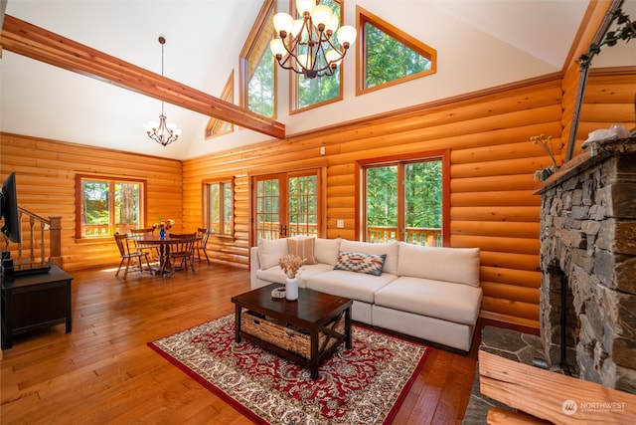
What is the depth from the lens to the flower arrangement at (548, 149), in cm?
227.0
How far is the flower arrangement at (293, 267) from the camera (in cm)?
257.4
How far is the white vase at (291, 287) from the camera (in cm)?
257.2
